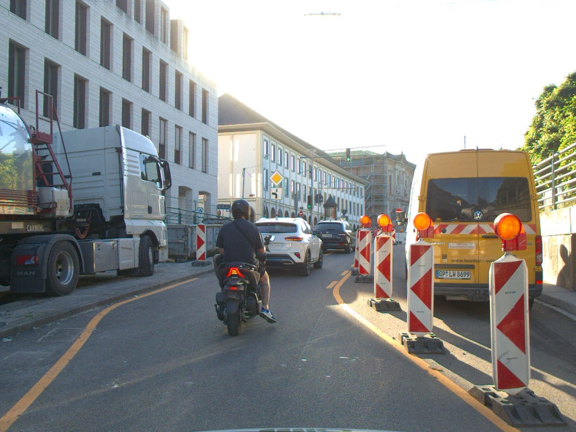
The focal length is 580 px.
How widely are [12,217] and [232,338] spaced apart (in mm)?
5481

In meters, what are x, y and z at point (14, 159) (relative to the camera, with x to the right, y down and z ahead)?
(-4.51, -0.89, 9.47)

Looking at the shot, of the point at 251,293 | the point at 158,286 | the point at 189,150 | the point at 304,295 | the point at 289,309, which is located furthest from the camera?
the point at 189,150

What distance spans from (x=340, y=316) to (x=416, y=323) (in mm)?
2243

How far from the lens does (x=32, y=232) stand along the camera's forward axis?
418 inches

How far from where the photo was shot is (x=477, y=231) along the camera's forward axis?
29.2 feet

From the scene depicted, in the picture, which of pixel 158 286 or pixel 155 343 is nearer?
pixel 155 343

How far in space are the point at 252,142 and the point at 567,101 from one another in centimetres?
3464

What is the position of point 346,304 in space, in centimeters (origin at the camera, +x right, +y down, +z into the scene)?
(102, 147, 1017)

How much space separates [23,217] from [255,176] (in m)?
49.4

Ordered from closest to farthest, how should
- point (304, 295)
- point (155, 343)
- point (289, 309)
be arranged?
point (155, 343) < point (289, 309) < point (304, 295)

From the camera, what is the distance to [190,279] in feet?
46.3

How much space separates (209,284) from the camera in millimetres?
12976

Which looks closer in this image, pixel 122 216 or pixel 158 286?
pixel 158 286

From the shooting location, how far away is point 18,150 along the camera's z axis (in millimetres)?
9597

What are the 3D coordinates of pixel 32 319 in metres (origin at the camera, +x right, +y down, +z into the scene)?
(-3.53, 1.36, 7.96)

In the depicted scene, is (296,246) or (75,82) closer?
(296,246)

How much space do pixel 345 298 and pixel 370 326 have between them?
2820 mm

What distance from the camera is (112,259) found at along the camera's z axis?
40.4ft

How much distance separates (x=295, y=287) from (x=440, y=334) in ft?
18.5

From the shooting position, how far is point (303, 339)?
7.30 metres

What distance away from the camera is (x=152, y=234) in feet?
48.5

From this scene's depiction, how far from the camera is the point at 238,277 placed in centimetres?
735
